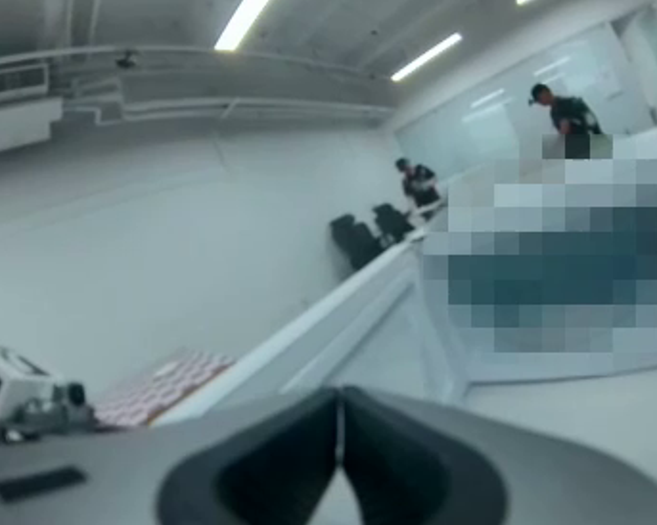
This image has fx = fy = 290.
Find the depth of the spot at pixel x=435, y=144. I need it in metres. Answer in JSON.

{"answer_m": 5.16}

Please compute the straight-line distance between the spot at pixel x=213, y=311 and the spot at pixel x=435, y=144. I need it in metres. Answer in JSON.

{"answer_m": 4.89}

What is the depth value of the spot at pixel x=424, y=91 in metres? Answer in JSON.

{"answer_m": 4.89}

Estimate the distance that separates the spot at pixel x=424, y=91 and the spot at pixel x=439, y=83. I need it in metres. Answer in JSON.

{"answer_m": 0.34}

